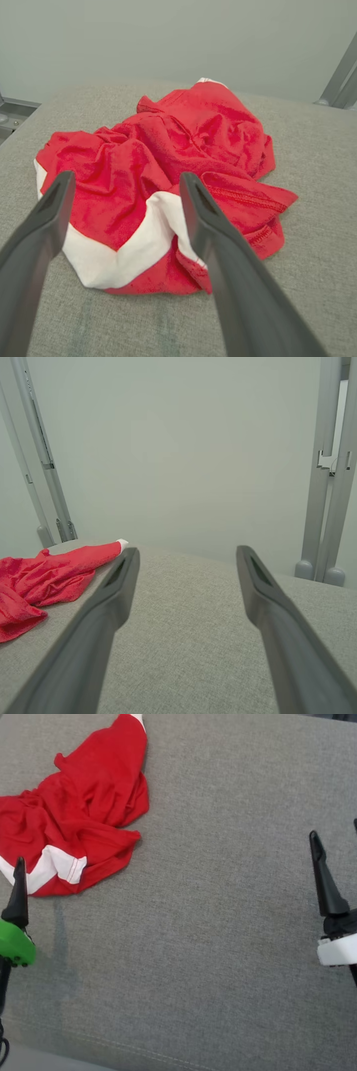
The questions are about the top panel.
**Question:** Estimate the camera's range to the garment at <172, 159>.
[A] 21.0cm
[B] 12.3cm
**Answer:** [A]

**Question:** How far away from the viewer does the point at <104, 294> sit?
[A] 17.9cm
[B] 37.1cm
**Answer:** [A]

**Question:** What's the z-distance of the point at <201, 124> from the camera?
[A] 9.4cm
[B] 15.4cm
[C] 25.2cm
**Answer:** [C]

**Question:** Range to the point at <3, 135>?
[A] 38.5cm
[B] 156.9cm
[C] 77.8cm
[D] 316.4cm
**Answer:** [C]

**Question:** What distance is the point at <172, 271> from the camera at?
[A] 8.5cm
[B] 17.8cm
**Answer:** [B]

